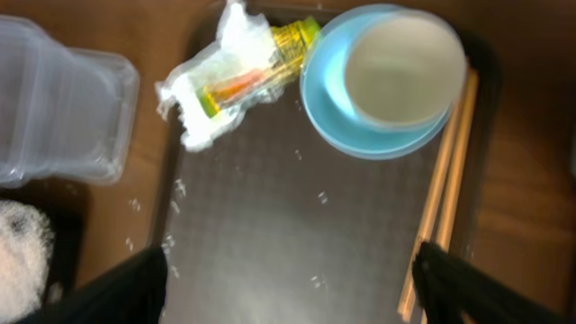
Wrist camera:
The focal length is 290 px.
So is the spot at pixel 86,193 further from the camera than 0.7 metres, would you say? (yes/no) No.
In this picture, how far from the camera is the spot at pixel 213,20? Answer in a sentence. From the lens, the spot at pixel 213,20 is about 0.311 metres away.
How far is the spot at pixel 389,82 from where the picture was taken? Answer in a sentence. The range from the camera to the spot at pixel 389,82 is 0.245 metres.
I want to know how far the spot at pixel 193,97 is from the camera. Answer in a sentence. The range from the camera to the spot at pixel 193,97 is 0.261 metres.
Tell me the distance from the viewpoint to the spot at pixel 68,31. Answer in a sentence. The camera sees the spot at pixel 68,31 at a depth of 0.349 metres.
